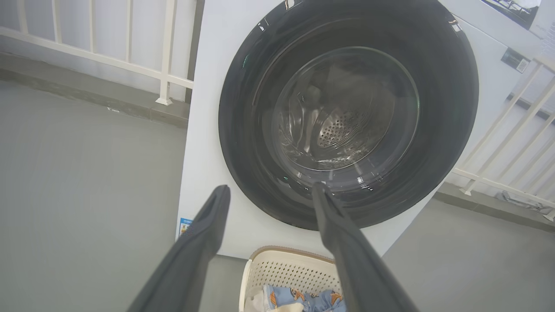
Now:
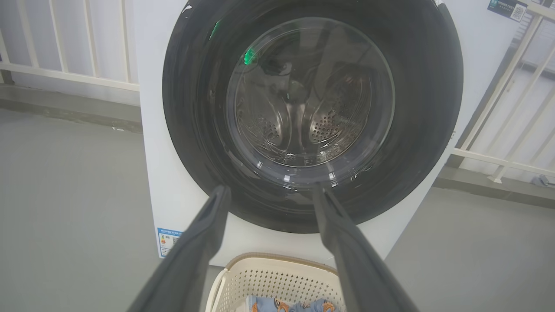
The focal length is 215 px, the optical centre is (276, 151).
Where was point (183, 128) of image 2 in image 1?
[234, 129]
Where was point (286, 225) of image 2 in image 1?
[307, 223]
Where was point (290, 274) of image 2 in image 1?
[302, 267]
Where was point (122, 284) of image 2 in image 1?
[137, 272]
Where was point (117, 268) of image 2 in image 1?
[129, 256]
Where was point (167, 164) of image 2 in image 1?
[204, 160]
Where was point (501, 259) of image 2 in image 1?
[466, 261]
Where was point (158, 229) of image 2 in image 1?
[181, 220]
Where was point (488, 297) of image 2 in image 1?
[455, 292]
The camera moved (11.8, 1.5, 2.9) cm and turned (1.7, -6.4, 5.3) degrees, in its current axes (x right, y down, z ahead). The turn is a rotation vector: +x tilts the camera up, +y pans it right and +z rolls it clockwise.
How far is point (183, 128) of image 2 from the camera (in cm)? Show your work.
Match in image 1: (234, 129)
Lens distortion: small
With the camera's turn undone = (234, 129) rotated by (-1.7, 6.4, -5.3) degrees = (257, 139)
Disparity in x = 257 − 183 = 74 px
Pixels from centre = 257 − 276 = -19 px
Depth = (focal length × move right − pixels from centre × move ahead) / disparity = (215 × 11.8 − (-19) × 2.9) / 74 = (2537 − (-55.1)) / 74 = 2592.1 / 74 = 35.0 cm
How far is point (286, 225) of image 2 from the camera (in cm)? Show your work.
Match in image 1: (307, 223)
Lens distortion: small
With the camera's turn undone = (307, 223) rotated by (-1.7, 6.4, -5.3) degrees = (340, 228)
Disparity in x = 340 − 286 = 54 px
Pixels from centre = 340 − 276 = 64 px
Depth = (focal length × move right − pixels from centre × move ahead) / disparity = (215 × 11.8 − 64 × 2.9) / 54 = (2537 − 185.6) / 54 = 2351.4 / 54 = 43.5 cm
